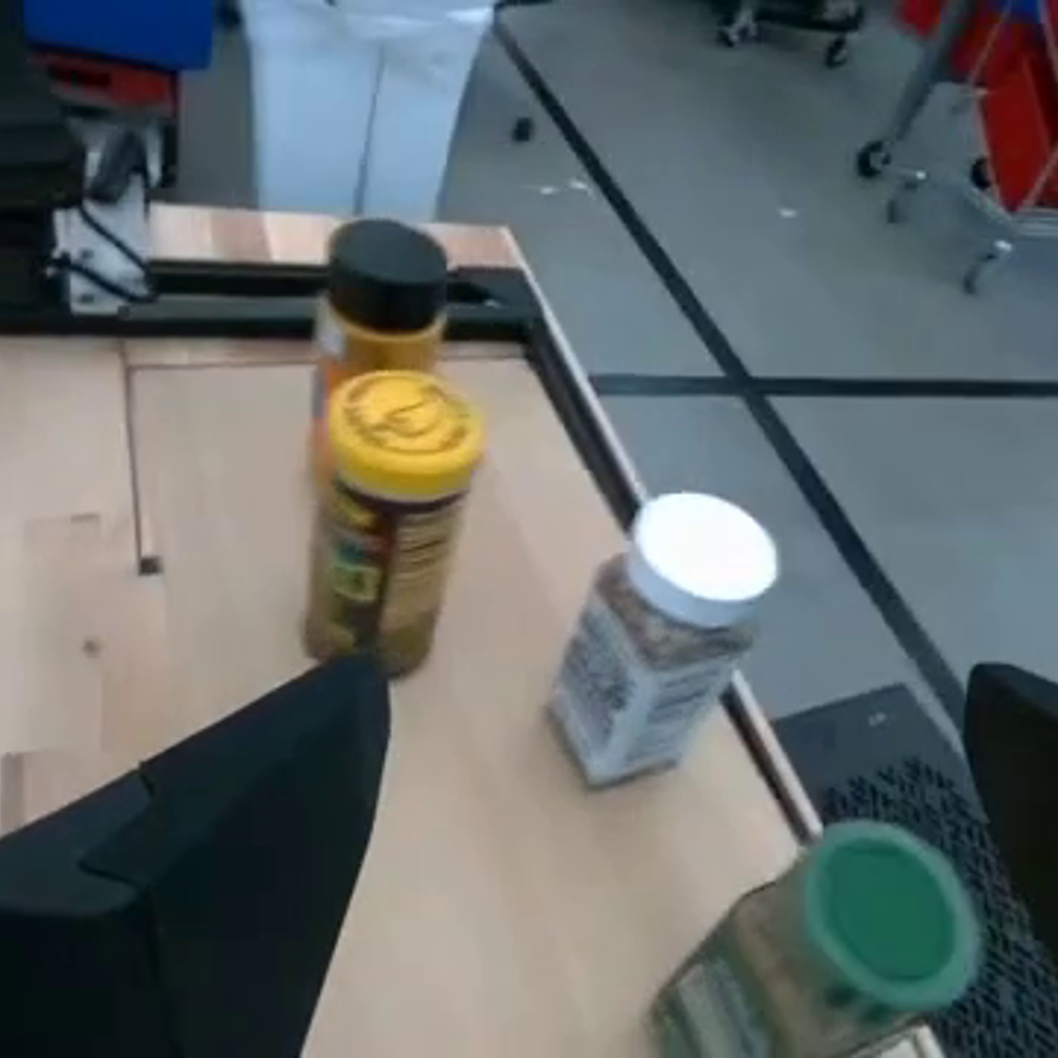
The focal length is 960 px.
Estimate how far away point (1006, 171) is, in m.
2.886
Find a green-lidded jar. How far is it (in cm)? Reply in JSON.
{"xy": [844, 944], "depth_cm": 20.9}
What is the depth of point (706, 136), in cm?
321.7
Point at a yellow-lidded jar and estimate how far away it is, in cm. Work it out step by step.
Pixel: (401, 421)
Endpoints: (319, 514), (456, 528)
Span in the image = √((456 − 319)² + (528 − 514)²) = 138 px
Real span ≈ 4.4 cm
Depth = focal length × real span ÷ span in the image = 960 × 4.4 ÷ 138 = 30.6 cm
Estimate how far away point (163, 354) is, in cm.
66.5
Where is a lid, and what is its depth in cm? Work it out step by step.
Pixel: (700, 556)
Endpoints: (632, 526), (763, 592)
Span in the image = √((763 − 632)² + (592 − 526)²) = 147 px
Real span ≈ 4.3 cm
Depth = focal length × real span ÷ span in the image = 960 × 4.3 ÷ 147 = 28.1 cm
